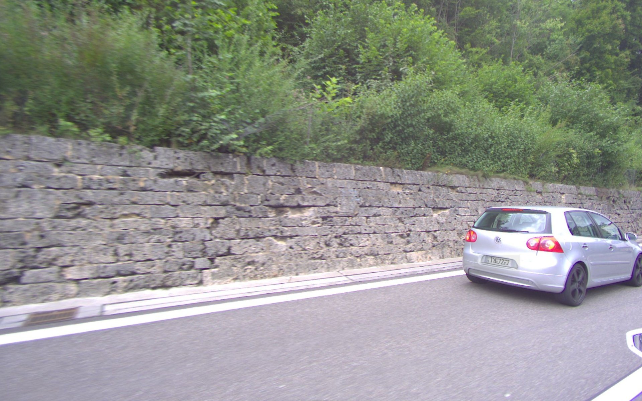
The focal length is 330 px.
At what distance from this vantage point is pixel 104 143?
5194 millimetres

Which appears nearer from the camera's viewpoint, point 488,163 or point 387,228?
point 387,228

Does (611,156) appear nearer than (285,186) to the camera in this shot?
No

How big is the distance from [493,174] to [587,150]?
672 centimetres

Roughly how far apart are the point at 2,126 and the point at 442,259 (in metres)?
7.17

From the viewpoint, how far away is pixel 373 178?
798 centimetres

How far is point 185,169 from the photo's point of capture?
5759mm

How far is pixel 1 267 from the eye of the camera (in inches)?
166

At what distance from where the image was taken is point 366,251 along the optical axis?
7.25 meters

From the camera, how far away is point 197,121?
5982 millimetres

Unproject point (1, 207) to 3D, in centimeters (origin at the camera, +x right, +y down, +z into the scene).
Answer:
(-427, 5, 437)

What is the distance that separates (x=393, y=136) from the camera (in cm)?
836

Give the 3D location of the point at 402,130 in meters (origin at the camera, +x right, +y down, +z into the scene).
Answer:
(2.03, -1.80, 8.44)

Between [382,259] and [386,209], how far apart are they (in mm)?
1173

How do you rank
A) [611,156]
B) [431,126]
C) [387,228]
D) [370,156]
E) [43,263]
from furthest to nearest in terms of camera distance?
[611,156] > [431,126] > [370,156] > [387,228] > [43,263]

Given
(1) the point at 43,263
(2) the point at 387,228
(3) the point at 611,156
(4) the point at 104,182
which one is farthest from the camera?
(3) the point at 611,156

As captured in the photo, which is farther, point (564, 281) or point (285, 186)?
point (285, 186)

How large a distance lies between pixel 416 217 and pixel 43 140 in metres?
7.40

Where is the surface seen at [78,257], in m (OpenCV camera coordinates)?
(-3.45, 0.74, 4.64)

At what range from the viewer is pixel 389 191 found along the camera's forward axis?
8.07 metres

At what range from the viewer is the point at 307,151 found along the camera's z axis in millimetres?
7093

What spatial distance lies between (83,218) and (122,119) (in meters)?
1.78

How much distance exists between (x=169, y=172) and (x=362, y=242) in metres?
4.08
